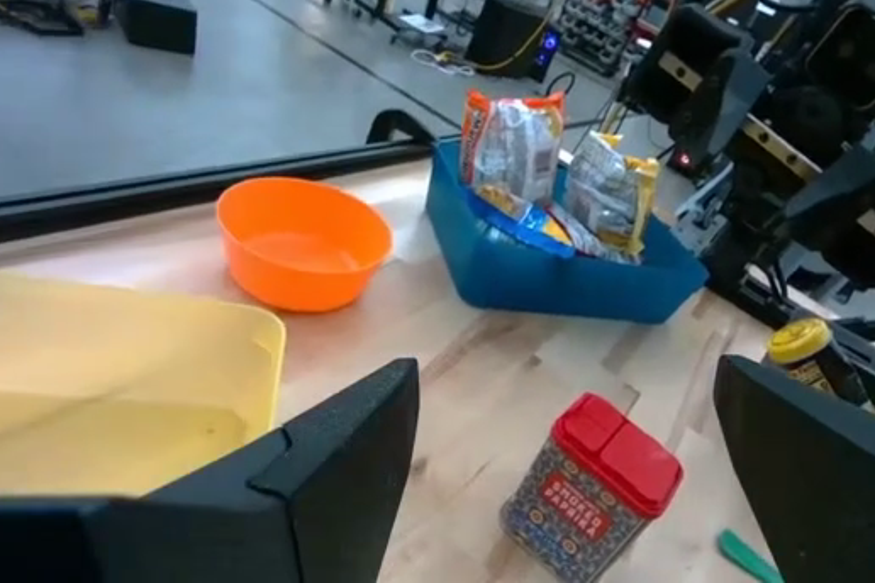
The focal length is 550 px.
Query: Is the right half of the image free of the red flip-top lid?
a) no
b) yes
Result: a) no
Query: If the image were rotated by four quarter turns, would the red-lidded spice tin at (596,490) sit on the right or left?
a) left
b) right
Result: b) right
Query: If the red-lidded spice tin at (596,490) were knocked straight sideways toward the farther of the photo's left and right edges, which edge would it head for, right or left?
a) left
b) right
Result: a) left
